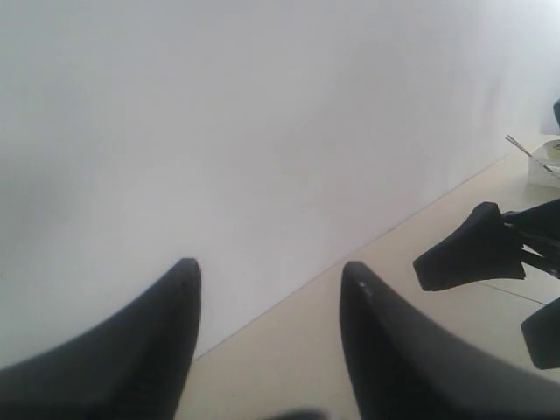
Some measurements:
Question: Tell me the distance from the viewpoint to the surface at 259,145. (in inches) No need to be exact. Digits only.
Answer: 27

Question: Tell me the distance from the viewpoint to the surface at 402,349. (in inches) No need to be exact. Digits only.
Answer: 3

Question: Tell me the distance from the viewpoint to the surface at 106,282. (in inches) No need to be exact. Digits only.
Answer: 22

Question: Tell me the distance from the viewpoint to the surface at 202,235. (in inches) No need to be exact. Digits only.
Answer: 26

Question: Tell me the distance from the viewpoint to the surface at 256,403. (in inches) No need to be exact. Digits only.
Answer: 25

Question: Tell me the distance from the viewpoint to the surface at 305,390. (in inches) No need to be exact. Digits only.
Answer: 25

